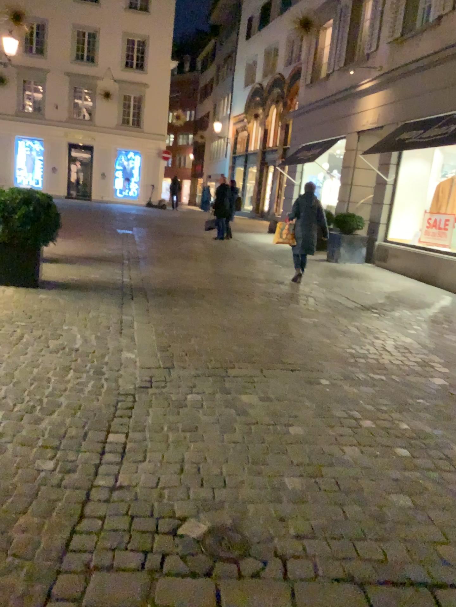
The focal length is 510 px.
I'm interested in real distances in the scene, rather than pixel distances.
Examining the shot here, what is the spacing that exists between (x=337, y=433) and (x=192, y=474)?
0.92 meters

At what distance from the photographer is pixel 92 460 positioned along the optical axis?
231 cm

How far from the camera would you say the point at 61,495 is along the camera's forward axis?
6.68 feet

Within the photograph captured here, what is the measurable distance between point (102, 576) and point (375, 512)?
1.14 metres

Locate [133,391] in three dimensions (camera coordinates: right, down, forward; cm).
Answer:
(-58, 58, 311)

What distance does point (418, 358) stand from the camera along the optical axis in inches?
172

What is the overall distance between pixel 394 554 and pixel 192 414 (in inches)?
52.2

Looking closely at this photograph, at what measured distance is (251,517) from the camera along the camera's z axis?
203 cm

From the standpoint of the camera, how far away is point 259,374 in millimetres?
3607

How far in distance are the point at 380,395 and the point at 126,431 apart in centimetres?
176

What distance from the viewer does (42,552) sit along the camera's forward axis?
174 cm

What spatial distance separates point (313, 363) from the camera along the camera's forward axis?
3.99 m

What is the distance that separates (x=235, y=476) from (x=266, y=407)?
0.80 m

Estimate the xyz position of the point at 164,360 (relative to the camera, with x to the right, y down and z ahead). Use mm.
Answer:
(-462, 465, 3701)

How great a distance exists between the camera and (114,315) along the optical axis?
4.71 m

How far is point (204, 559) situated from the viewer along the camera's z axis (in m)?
1.78

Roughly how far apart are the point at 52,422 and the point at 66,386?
18.3 inches

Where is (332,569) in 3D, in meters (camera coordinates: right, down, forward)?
(0.37, 0.96, 1.79)
